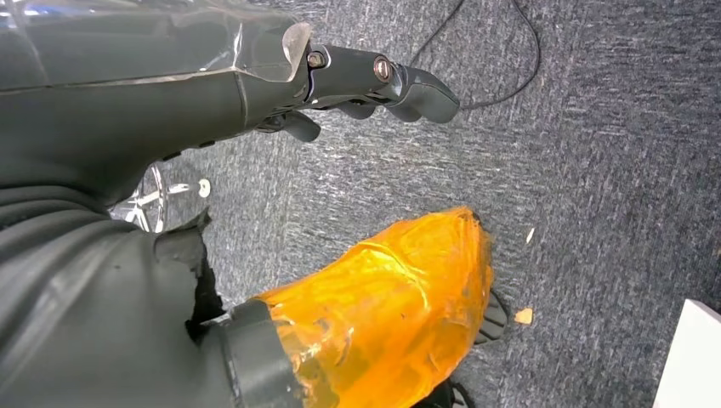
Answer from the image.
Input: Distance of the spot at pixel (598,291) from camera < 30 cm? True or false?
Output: false
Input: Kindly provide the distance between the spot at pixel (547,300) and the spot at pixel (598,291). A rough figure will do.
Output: roughly 6 cm
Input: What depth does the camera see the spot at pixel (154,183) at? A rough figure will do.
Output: roughly 89 cm
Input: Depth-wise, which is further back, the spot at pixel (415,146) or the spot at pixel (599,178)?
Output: the spot at pixel (415,146)
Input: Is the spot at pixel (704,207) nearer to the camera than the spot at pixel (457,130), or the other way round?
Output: the spot at pixel (704,207)
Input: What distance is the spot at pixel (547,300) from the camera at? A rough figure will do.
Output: roughly 50 cm
